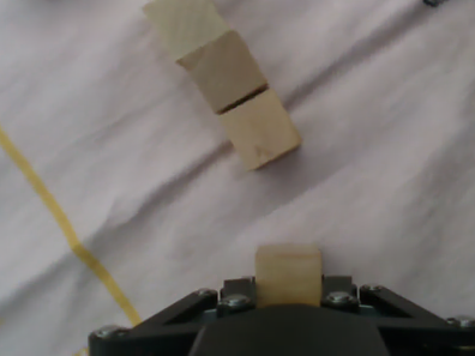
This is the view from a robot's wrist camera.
Q: the small block at pixel (260, 128) broader than 6 centimetres
Reply YES or NO.
A: NO
Q: distance from camera to the small block at pixel (260, 128) in centimetres?
A: Roughly 25.5 centimetres.
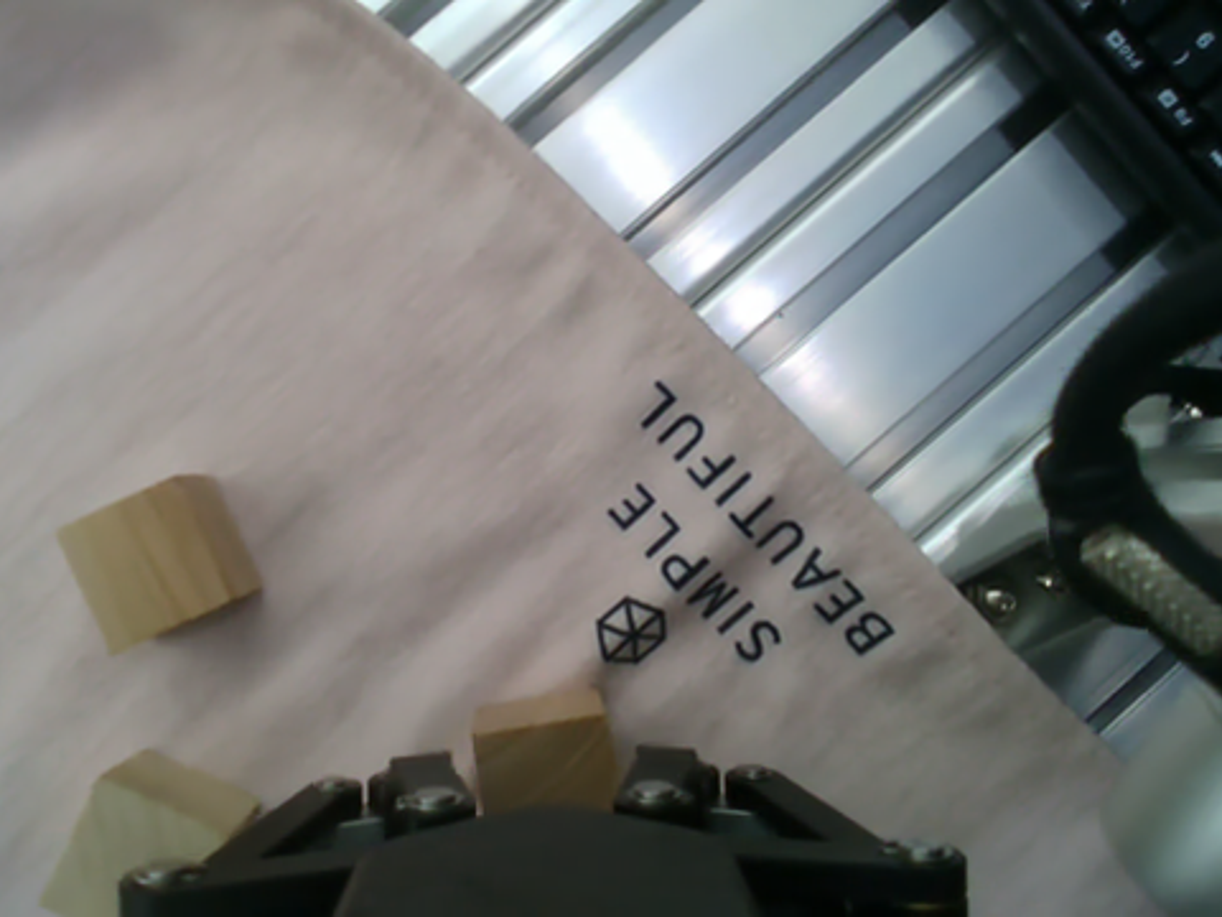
Q: the block at pixel (159, 559) broader than 2 centimetres
Reply YES or NO.
A: YES
Q: distance from camera to the cloth in centimetres?
A: Roughly 27.8 centimetres.
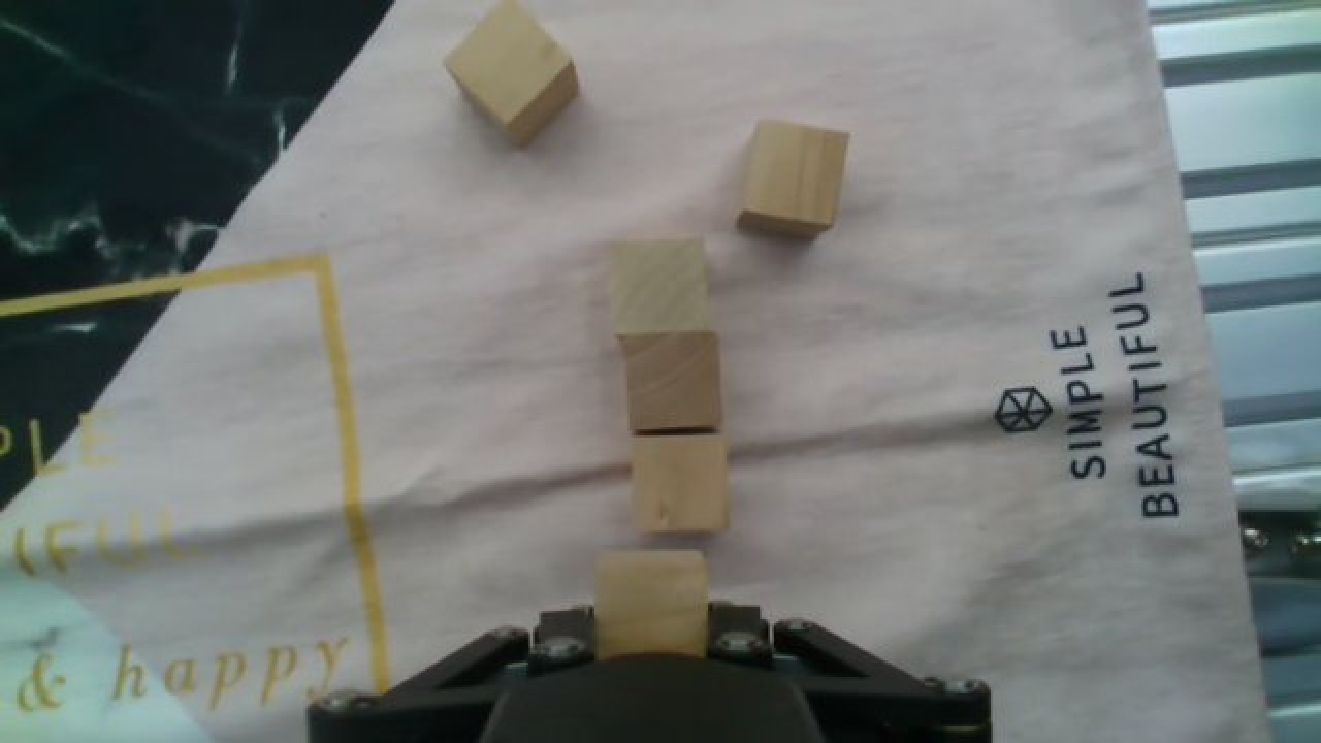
Q: the wooden cube at pixel (682, 463) broader than 1.6 centimetres
Reply YES or NO.
A: YES
Q: distance from camera to the small block at pixel (657, 267) in centimetres?
A: Roughly 29.1 centimetres.
